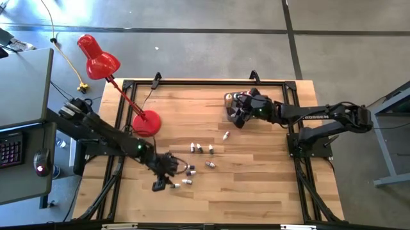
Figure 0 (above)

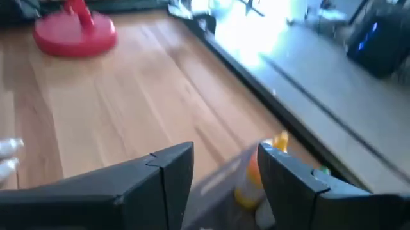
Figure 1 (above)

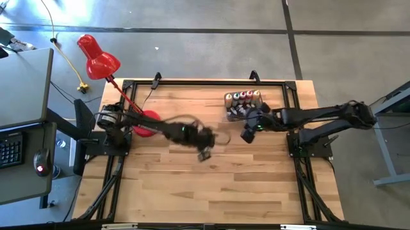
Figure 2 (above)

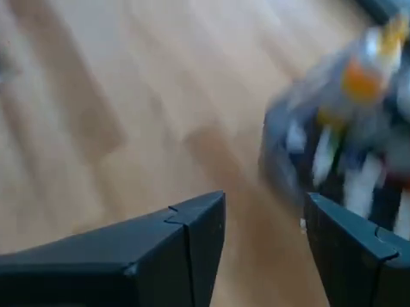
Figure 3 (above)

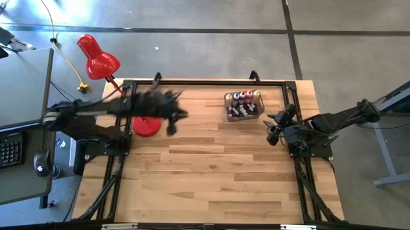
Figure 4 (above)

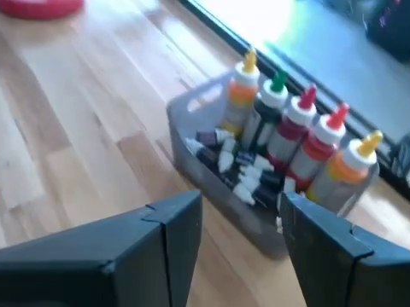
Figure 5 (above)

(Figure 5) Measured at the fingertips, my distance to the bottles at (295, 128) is 8.0 inches.
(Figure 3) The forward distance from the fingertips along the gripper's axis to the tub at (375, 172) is 5.4 inches.
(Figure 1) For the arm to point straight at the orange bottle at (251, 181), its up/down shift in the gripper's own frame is 3.3 inches down.
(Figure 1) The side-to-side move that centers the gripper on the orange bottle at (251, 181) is 1.3 inches right.
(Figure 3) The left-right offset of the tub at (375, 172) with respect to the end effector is 4.4 inches right.
